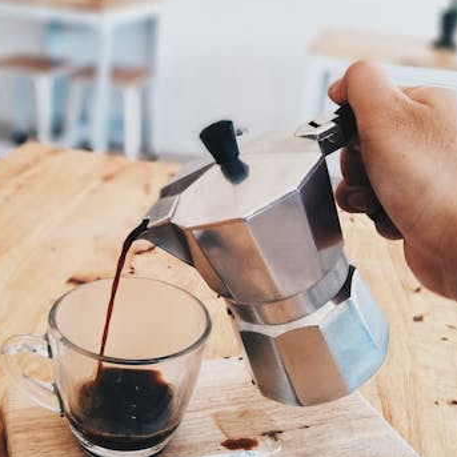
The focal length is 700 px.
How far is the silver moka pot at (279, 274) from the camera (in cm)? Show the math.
Edges: (311, 121), (309, 406)
Actual size ≈ 20.7 cm
Size in pixels = sqrt((311 - 309)^2 + (406 - 121)^2) = 285 px
Depth = focal length * actual size / size in pixels = 700 * 20.7 / 285 = 50.8 cm
